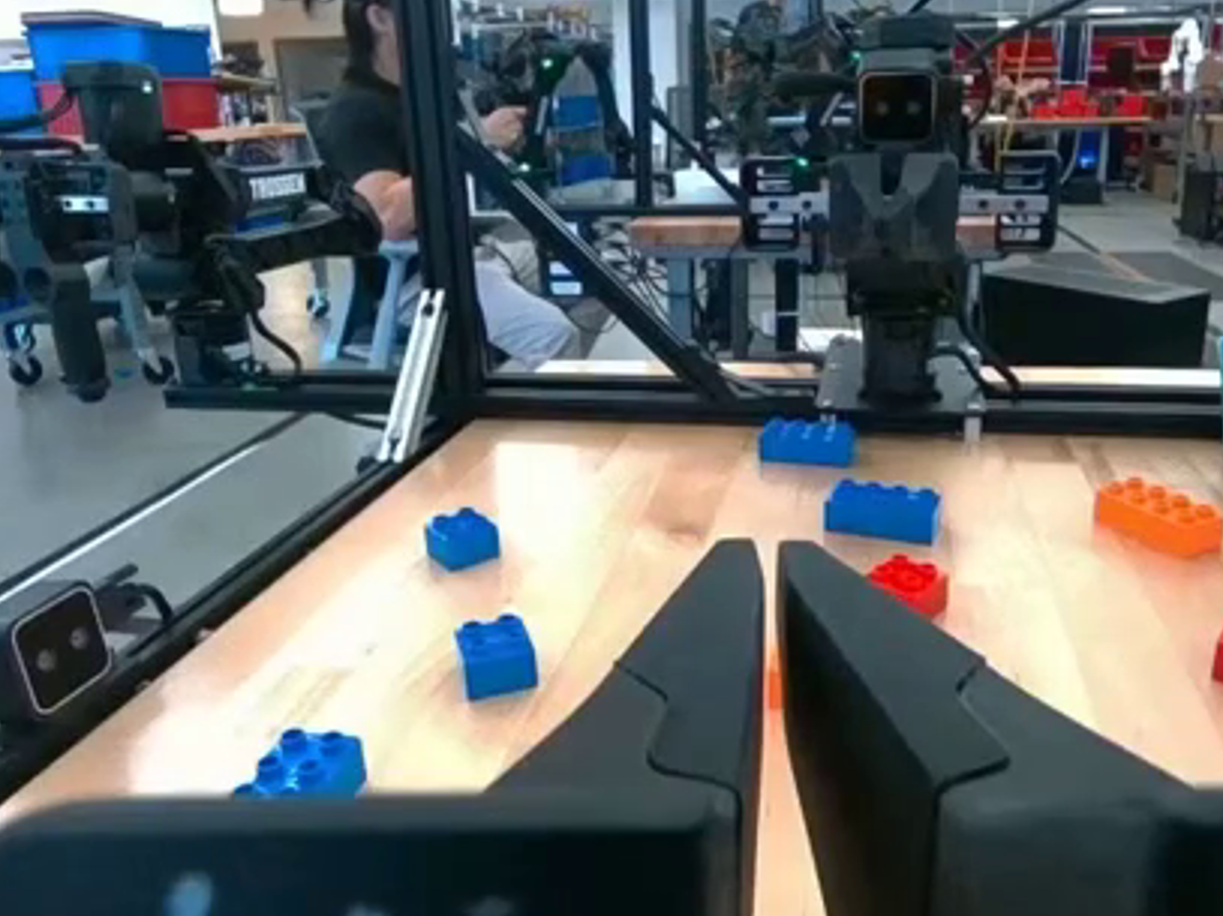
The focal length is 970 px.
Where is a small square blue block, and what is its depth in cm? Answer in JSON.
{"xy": [314, 764], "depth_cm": 36.4}
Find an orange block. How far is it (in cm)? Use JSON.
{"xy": [1143, 509], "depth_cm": 56.1}
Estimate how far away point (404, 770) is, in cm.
38.9
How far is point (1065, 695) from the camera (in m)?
0.423
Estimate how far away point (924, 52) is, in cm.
59.3
